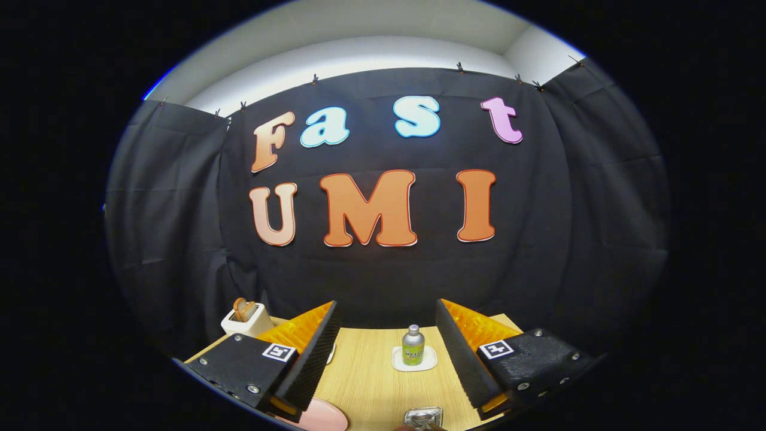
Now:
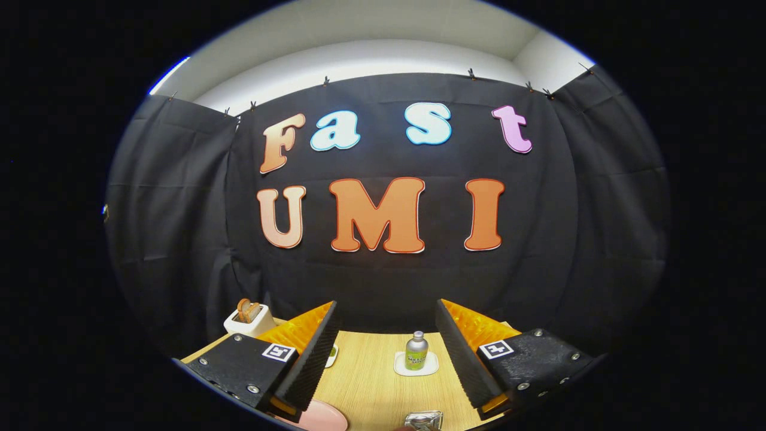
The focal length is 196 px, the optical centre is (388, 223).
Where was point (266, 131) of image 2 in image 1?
[256, 131]
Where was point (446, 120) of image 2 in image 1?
[435, 112]
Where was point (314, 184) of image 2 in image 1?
[305, 181]
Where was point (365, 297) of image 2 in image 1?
[360, 292]
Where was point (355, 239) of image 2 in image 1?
[347, 233]
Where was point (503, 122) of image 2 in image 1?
[492, 113]
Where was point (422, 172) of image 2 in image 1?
[412, 165]
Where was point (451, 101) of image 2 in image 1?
[440, 94]
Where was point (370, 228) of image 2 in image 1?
[362, 223]
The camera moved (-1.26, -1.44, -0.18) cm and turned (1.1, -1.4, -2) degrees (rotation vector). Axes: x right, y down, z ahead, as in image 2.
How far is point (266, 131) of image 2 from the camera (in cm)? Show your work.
Same point in image 1: (256, 131)
Lens distortion: too large to triangulate
Estimated depth: about 77.2 cm
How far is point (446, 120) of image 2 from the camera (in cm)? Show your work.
Same point in image 1: (435, 112)
Lens distortion: too large to triangulate
Estimated depth: about 67.5 cm
